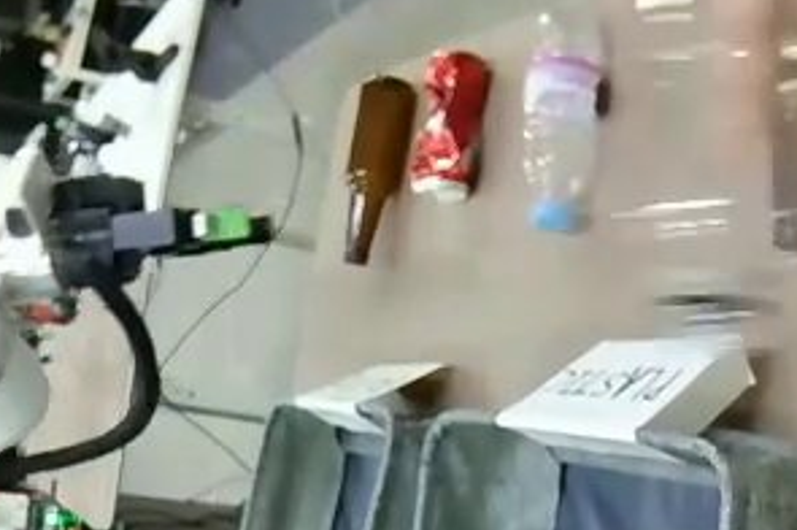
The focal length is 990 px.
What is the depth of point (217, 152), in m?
3.179
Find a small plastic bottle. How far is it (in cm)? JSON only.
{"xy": [563, 82], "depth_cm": 68.6}
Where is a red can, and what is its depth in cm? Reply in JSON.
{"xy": [444, 171], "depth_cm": 83.7}
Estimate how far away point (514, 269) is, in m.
0.785
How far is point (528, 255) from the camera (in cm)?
76.7
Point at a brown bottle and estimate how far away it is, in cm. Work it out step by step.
Location: (376, 163)
Opposite edges: (358, 262), (392, 79)
Size in the image = √((392 - 358)² + (262 - 79)²) = 186 px
Real size ≈ 19.4 cm
Depth = focal length × real size / size in the image = 990 × 19.4 / 186 = 103.3 cm
